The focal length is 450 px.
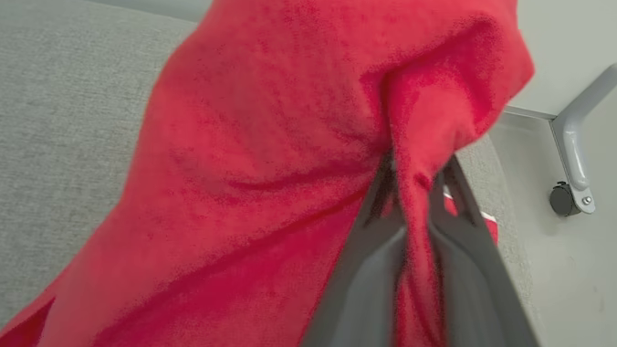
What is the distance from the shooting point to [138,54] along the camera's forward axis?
0.976 feet

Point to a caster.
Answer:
(564, 197)

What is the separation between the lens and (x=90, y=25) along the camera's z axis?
30.3 centimetres

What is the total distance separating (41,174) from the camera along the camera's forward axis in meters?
0.24

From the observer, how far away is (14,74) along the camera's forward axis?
268mm

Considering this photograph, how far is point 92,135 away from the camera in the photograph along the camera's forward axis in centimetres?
25.9

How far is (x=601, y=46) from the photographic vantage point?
64.0 cm

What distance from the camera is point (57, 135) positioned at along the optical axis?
0.837ft

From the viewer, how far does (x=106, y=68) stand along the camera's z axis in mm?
285
